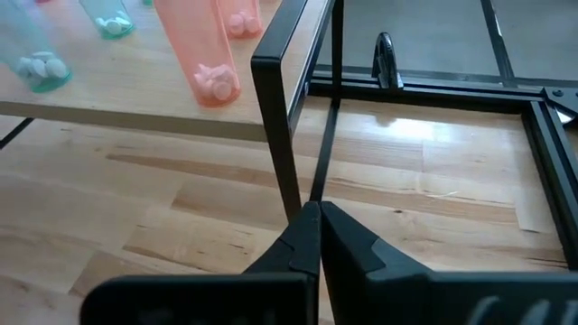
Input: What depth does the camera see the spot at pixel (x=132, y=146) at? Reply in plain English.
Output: Its depth is about 0.341 meters.
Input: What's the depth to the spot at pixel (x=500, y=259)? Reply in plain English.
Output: The spot at pixel (x=500, y=259) sits about 0.233 meters away.
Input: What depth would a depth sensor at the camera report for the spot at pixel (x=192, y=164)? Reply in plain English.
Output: I'd estimate 0.317 meters.
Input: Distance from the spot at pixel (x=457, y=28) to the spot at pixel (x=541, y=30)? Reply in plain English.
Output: Around 0.589 meters.
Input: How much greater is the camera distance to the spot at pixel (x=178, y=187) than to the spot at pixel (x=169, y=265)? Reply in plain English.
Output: Roughly 0.052 meters.
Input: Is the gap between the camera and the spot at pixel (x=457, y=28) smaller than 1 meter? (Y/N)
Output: N
